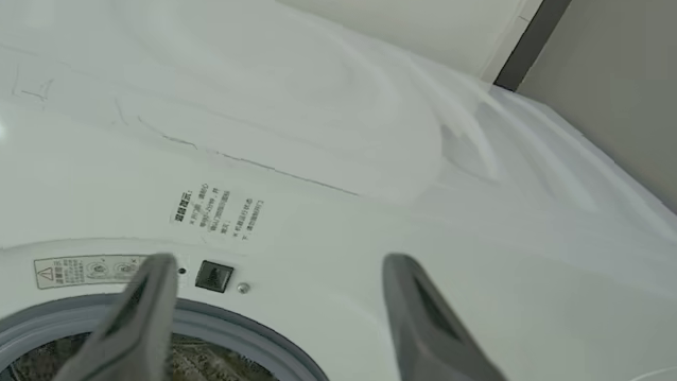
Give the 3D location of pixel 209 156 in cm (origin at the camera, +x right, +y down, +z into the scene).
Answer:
(-7.2, -1.9, 28.9)

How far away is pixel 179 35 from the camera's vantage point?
437mm

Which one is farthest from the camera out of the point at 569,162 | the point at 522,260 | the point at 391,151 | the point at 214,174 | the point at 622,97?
the point at 622,97

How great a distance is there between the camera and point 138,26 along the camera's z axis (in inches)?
16.30

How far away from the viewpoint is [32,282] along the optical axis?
0.336m

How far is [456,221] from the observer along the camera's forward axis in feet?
1.129

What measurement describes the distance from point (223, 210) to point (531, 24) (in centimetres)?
77.5

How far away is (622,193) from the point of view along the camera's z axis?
604 millimetres

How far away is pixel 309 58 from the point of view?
0.545m

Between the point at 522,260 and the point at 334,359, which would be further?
the point at 334,359

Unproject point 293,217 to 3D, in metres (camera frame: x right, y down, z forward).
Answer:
(-0.028, 0.016, 0.316)

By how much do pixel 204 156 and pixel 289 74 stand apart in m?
0.202

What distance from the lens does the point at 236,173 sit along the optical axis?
295 millimetres

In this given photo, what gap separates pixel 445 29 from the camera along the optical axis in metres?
0.909

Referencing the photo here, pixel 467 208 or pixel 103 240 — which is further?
pixel 467 208

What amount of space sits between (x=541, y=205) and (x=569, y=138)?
13.41 inches

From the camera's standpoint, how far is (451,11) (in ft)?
2.936

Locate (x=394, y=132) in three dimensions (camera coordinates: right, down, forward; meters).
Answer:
(0.045, -0.048, 0.453)

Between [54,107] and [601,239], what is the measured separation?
402mm

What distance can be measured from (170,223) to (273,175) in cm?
6.9

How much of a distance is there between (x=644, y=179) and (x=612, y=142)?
0.268 ft

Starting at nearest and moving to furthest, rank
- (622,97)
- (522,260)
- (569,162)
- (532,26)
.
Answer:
(522,260) → (569,162) → (622,97) → (532,26)
